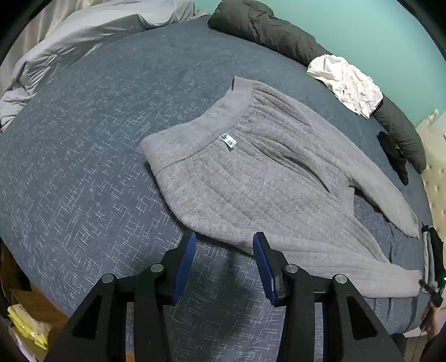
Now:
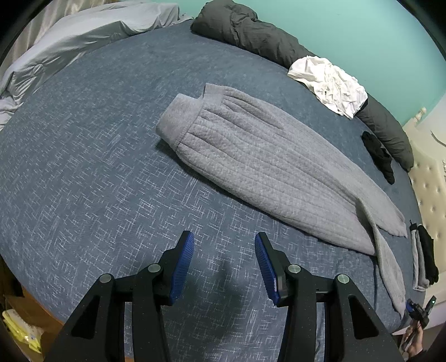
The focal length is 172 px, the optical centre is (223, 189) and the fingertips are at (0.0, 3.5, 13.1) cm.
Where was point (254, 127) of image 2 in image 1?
[283, 122]
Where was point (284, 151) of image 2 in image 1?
[314, 147]
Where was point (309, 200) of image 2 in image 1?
[332, 197]
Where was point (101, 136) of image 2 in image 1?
[129, 124]
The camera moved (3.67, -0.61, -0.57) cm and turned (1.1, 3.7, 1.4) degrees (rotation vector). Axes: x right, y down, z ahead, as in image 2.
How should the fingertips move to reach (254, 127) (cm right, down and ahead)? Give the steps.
Same point in image 1: (283, 122)
Lens distortion: too large to triangulate
Depth ≈ 29.8 cm
Right of the camera ≈ 5.6 cm
Down from the camera ≈ -11.5 cm
Offset = (right, down, depth) − fingertips = (5.6, -11.5, 29.8) − (0.0, 3.5, 13.1) = (5.6, -15.0, 16.7) cm
Would closing now pinch that exact spot? no
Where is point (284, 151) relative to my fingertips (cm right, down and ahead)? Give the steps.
Same point in image 1: (314, 147)
Lens distortion: too large to triangulate
Depth ≈ 29.8 cm
Right of the camera ≈ 11.2 cm
Down from the camera ≈ -7.1 cm
Offset = (right, down, depth) − fingertips = (11.2, -7.1, 29.8) − (0.0, 3.5, 13.1) = (11.2, -10.6, 16.7) cm
Would closing now pinch that exact spot? no
